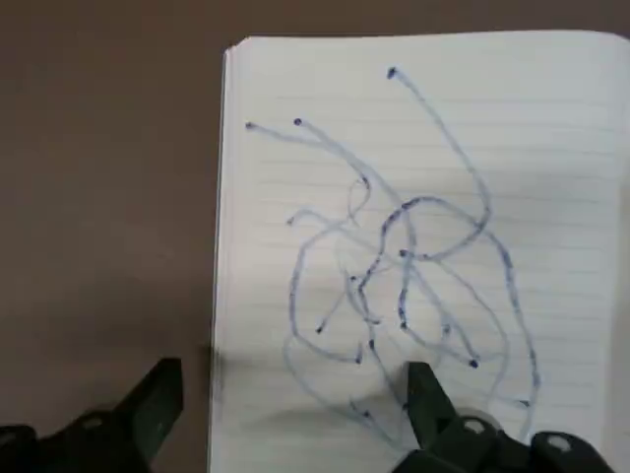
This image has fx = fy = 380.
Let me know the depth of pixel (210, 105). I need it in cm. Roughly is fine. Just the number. 15
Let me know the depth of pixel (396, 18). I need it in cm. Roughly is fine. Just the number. 14
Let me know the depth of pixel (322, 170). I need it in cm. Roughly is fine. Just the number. 14
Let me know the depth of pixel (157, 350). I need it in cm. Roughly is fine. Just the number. 16
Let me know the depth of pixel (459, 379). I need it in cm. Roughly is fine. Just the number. 14
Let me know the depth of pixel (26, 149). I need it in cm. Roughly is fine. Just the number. 16
